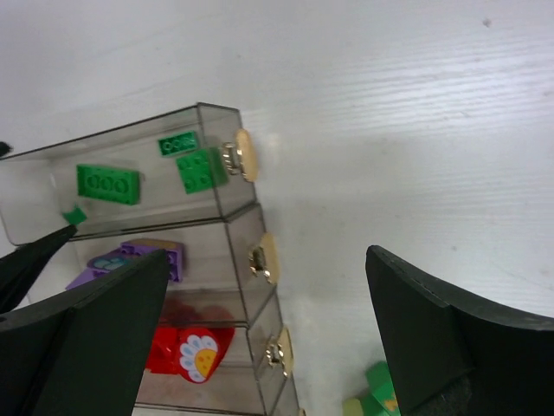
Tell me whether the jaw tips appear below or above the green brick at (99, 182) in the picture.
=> below
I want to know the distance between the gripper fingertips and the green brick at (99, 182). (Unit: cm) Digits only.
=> 24.5
